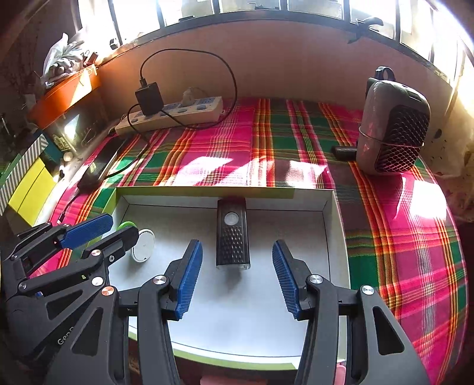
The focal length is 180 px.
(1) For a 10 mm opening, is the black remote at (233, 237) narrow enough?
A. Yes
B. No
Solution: B. No
